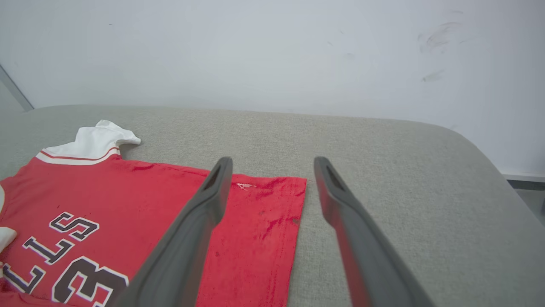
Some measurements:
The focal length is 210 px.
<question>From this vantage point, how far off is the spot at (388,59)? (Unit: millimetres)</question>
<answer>about 498 mm</answer>
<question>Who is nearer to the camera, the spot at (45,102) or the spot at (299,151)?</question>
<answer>the spot at (299,151)</answer>
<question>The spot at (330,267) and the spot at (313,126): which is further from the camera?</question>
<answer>the spot at (313,126)</answer>
